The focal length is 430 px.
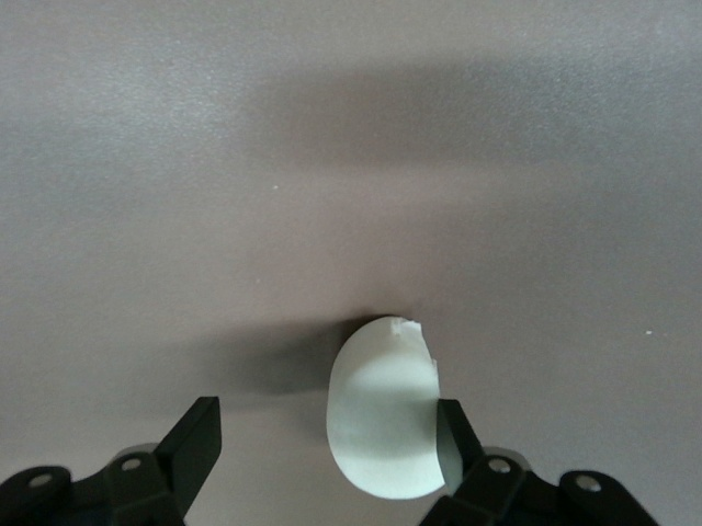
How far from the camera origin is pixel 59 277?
16.0 cm

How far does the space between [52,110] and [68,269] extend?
57 millimetres

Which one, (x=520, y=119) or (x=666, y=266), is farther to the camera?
(x=666, y=266)

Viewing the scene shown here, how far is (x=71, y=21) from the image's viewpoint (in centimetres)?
13.2

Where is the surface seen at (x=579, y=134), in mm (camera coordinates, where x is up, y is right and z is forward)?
(48, 80, 150)

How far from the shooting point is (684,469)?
0.676 feet

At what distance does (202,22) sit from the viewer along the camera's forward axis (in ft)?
0.438

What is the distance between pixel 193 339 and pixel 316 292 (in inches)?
2.12

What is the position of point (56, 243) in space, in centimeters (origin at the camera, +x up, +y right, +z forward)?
(0.9, -11.0, 15.5)

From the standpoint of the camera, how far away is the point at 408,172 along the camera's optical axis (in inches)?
6.00

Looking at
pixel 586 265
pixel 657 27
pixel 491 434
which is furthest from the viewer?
pixel 491 434

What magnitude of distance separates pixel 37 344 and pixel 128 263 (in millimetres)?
54

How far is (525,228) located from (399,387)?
0.077 meters

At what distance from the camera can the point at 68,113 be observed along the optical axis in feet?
0.462

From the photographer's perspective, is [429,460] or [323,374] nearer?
[429,460]

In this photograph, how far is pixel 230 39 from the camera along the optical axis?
0.136m

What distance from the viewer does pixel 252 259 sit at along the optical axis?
0.161 meters
